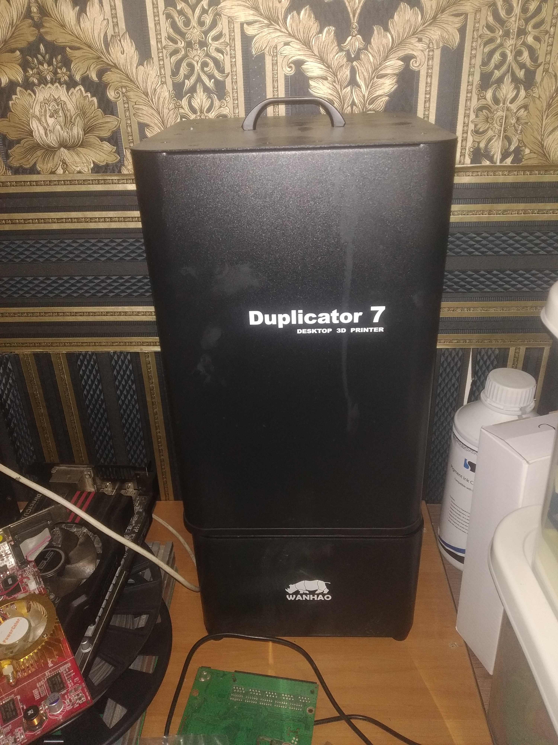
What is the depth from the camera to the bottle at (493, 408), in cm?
57.2
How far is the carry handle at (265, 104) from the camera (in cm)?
40.0
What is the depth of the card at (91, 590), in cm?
45.1
